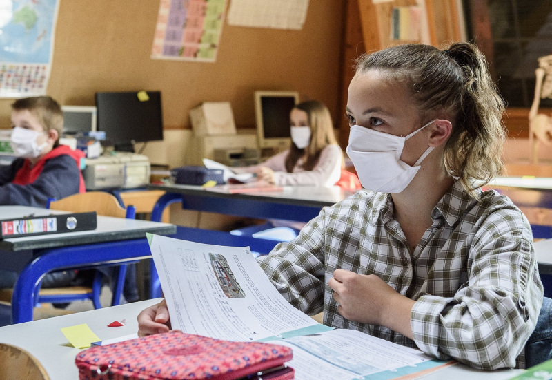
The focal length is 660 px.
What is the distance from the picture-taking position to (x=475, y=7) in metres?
5.57

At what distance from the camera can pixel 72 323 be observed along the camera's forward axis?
110 cm

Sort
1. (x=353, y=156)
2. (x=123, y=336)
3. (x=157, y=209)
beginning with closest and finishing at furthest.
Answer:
(x=123, y=336) < (x=353, y=156) < (x=157, y=209)

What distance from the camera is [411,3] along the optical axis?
5.17 metres

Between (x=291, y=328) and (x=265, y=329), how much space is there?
0.05m

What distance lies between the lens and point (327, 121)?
416 cm

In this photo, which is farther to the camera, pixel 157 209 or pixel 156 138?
pixel 156 138

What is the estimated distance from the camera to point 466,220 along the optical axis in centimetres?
105

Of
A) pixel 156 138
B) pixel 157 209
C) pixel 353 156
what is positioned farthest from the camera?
pixel 156 138

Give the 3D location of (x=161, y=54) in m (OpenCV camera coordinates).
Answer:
(-0.85, -1.00, 4.90)

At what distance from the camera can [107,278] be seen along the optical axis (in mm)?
2545

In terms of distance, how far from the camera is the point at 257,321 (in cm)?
100

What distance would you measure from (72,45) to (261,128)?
5.59 feet

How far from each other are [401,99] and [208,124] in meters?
4.12

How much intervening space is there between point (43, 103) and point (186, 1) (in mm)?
1860

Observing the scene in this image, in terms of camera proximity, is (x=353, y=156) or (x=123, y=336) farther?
(x=353, y=156)

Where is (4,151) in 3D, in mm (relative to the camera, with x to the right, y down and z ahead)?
(-1566, -221, 3797)

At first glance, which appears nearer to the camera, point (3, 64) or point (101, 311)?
point (101, 311)

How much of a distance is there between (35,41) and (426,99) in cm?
366

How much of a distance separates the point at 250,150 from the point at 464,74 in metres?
4.22

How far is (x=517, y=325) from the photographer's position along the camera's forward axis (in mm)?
870

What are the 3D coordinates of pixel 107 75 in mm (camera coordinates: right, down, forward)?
(-1194, -808, 4660)

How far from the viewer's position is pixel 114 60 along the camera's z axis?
4656 mm
